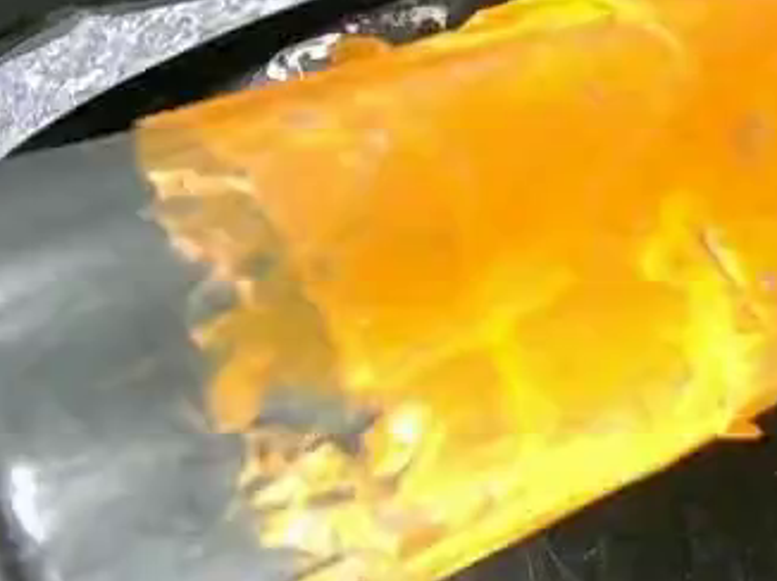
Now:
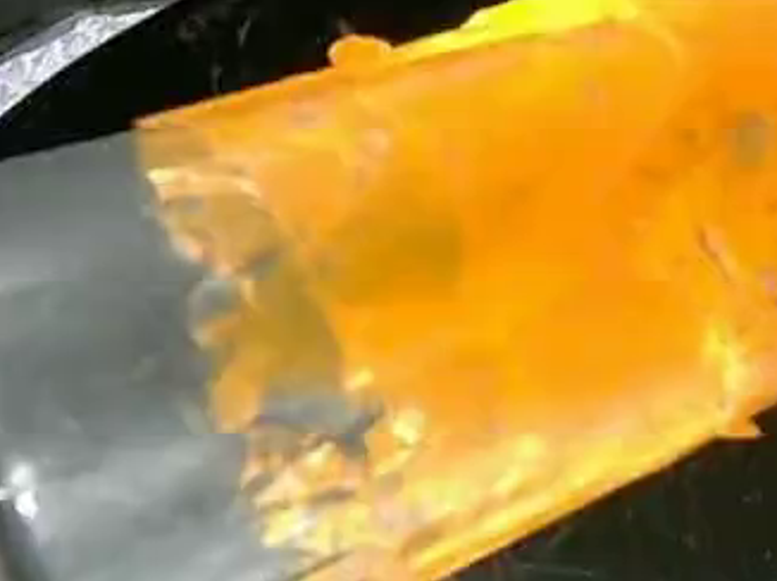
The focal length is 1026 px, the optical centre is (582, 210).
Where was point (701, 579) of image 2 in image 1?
out of view
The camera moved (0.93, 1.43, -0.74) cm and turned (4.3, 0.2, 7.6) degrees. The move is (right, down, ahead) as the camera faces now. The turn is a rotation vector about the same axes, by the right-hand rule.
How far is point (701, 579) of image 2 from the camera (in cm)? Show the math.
In image 1: out of view, so can't triangulate
Estimated depth ≈ 8.9 cm
